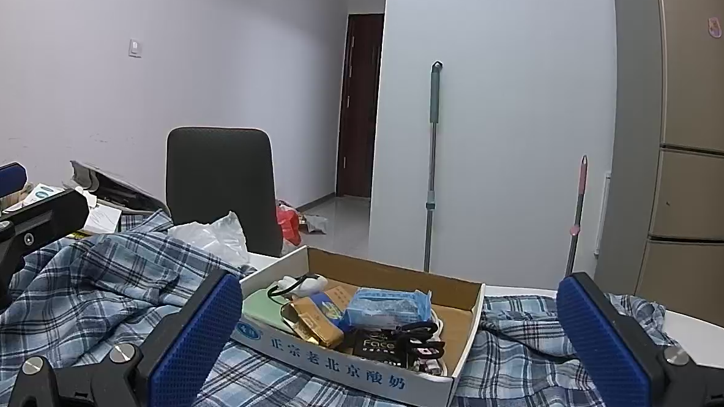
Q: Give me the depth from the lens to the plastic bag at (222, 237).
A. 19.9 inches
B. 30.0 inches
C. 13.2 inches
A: A.
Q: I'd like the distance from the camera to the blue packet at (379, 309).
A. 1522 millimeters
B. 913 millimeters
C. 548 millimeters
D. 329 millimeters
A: D.
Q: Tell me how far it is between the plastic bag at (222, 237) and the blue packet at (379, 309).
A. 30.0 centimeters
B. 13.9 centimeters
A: A.
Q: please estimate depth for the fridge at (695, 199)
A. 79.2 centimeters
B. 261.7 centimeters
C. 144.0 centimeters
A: A.
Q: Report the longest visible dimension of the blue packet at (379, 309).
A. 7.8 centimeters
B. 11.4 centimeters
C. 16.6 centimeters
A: A.
